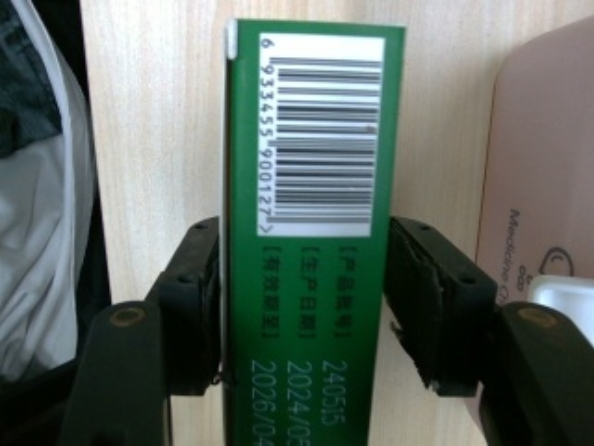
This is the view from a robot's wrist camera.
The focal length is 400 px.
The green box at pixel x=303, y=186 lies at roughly 7.1 cm from the camera.
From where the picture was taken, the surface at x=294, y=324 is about 7.7 cm away.
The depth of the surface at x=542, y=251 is 16.0 cm.
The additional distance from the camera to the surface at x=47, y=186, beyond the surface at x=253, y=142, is 17.5 cm.
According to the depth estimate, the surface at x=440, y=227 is 21.7 cm from the camera.
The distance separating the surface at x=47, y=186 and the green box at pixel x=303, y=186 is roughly 23.4 cm.
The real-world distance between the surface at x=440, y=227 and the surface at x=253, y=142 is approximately 17.1 cm.
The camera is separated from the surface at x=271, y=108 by 6.7 cm.
